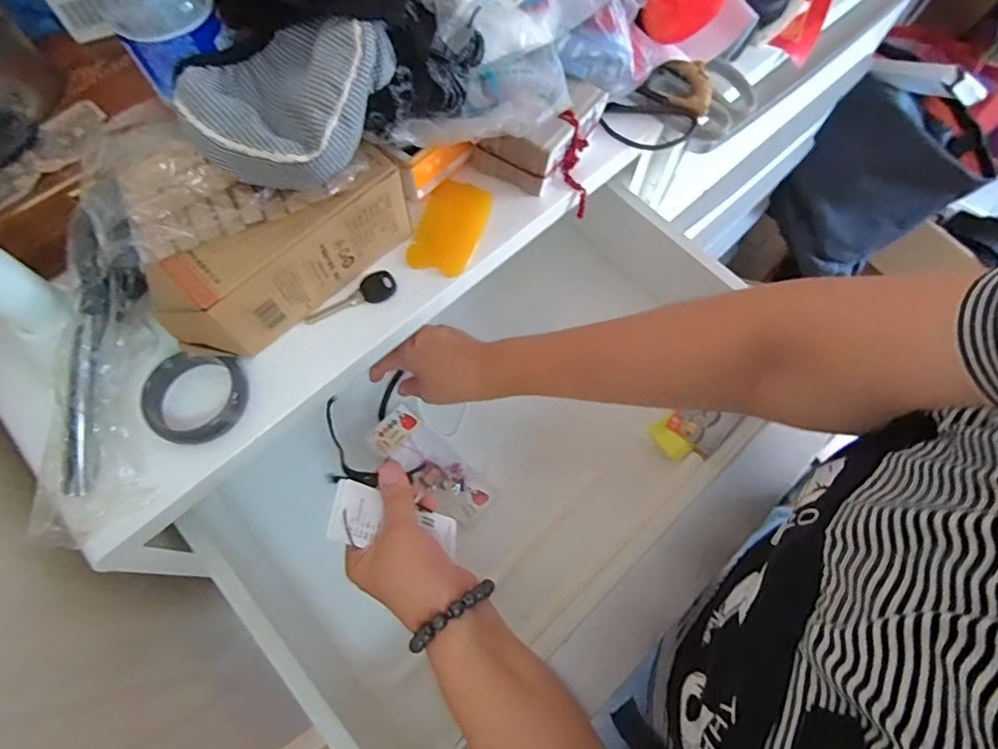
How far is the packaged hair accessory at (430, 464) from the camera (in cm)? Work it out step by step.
Edges: (384, 417), (482, 510)
Physical size ≈ 13.6 cm
Size in the image = sqrt((482 - 384)^2 + (510 - 417)^2) = 135 px
Focal length ≈ 540 px
Distance = focal length * physical size / size in the image = 540 * 13.6 / 135 = 54.4 cm
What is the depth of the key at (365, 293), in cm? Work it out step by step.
Edges: (306, 317), (396, 290)
Physical size ≈ 7.6 cm
Size in the image = sqrt((396 - 306)^2 + (317 - 290)^2) = 94 px
Distance = focal length * physical size / size in the image = 540 * 7.6 / 94 = 43.7 cm
